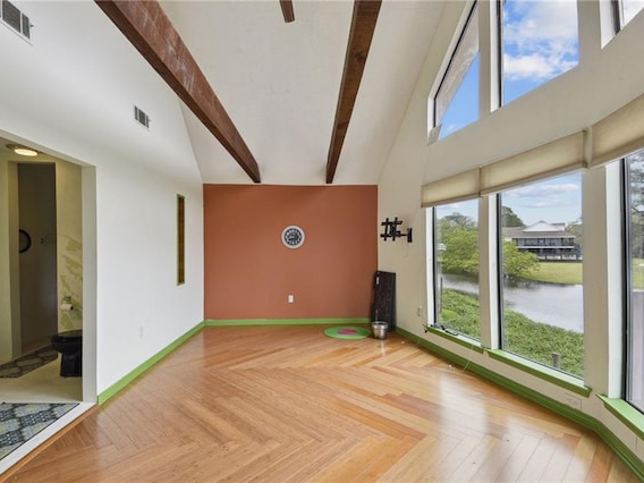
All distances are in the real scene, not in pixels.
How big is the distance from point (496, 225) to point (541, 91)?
1247 millimetres

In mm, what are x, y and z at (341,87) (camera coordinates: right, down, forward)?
(171, -1341, 2623)

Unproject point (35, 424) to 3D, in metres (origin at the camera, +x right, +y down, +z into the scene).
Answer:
(-2.18, 1.39, 2.26)

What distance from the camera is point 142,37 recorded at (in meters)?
1.56

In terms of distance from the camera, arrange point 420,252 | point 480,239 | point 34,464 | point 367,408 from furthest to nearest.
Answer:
1. point 420,252
2. point 480,239
3. point 367,408
4. point 34,464

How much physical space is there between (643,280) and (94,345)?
13.8 ft

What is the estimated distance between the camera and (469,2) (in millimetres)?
3367

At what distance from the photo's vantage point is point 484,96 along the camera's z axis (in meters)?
3.17

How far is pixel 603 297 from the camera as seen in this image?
2155 millimetres

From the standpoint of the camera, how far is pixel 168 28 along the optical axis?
1829 mm

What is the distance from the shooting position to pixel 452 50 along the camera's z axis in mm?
3701

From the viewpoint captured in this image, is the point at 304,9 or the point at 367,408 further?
the point at 304,9

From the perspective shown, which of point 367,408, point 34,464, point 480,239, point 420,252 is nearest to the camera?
point 34,464

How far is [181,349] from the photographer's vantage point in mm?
4113

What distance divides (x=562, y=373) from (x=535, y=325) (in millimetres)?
428

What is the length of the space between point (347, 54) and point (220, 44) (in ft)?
6.93

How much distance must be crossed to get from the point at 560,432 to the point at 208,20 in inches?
198

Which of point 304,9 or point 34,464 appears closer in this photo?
point 34,464

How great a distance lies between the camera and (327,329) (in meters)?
5.14

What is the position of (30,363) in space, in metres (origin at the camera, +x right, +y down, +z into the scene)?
(-3.38, 1.41, 3.44)

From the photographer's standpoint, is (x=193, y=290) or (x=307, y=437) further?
(x=193, y=290)

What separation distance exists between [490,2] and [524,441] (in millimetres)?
3980

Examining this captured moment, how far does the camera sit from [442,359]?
3.68m
